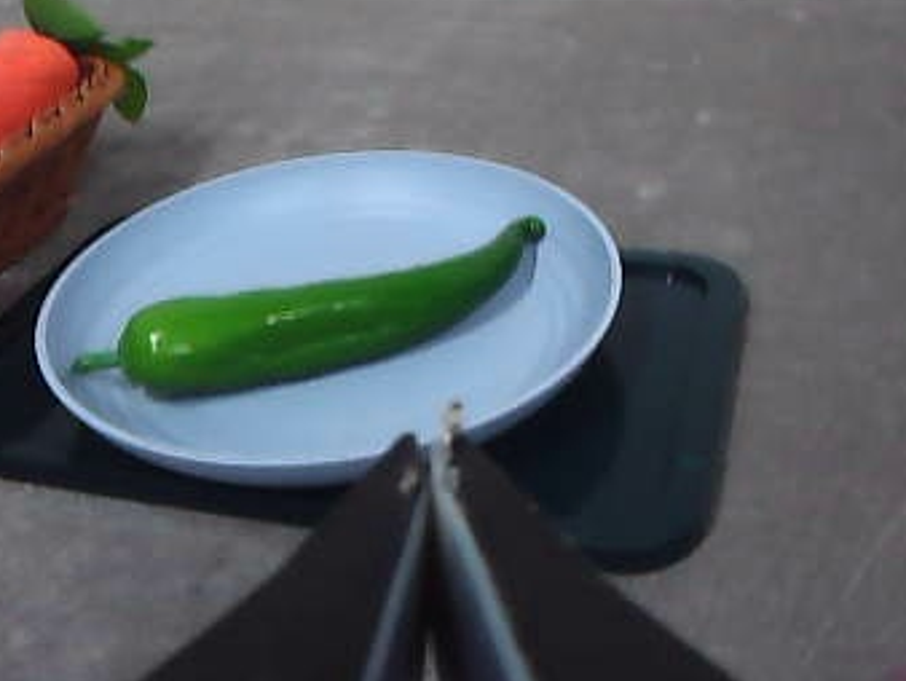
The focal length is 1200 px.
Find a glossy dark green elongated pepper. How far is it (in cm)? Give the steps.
Pixel: (288, 331)
Edges: (116, 366), (510, 274)
Span in pixels = sqrt((510 - 116)^2 + (366 - 274)^2) = 405 px
True span: about 14.0 cm
Distance from the camera = focal length * true span / span in pixels = 1200 * 14.0 / 405 = 41.5 cm
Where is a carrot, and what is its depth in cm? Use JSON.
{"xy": [25, 68], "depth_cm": 50.6}
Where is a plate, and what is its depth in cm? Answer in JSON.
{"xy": [360, 210], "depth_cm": 49.3}
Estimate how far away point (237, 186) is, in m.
0.489
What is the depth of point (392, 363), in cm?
41.1
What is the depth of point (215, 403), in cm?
39.9
